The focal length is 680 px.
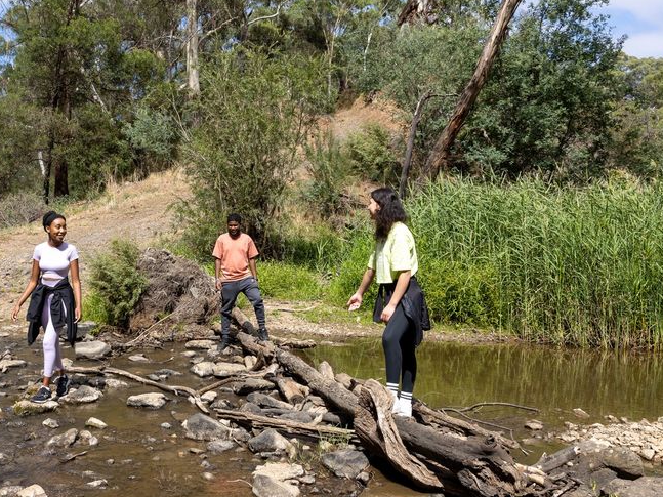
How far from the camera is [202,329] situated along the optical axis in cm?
1109

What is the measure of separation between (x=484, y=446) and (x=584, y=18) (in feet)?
58.7

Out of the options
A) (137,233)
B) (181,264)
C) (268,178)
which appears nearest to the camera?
(181,264)

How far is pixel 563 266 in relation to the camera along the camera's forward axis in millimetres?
11777

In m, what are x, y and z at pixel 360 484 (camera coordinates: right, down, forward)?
(0.21, 1.90, 5.59)

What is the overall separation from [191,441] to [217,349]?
365 cm

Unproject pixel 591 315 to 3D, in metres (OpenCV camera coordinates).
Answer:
(4.20, 1.09, 11.86)

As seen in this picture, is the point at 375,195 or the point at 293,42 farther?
the point at 293,42

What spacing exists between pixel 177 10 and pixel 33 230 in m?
19.4

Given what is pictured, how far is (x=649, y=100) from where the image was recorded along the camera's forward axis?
30.5 meters

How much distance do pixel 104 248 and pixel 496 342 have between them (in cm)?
1051

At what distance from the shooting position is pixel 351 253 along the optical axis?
14.6 m

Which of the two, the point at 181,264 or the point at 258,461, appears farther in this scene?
the point at 181,264

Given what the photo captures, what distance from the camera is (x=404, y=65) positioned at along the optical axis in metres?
20.9

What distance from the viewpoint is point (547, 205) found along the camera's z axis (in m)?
12.8

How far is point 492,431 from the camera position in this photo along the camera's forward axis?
6.94 meters

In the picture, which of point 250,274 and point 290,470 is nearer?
point 290,470

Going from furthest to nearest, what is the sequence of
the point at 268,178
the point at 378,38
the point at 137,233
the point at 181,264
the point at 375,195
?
the point at 378,38, the point at 137,233, the point at 268,178, the point at 181,264, the point at 375,195

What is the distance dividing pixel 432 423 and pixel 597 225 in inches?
265

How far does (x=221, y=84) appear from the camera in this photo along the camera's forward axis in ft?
49.1

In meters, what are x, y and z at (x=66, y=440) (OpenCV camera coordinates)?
(-2.42, 1.75, 5.96)

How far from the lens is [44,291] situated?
274 inches

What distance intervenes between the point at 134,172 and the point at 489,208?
18129mm
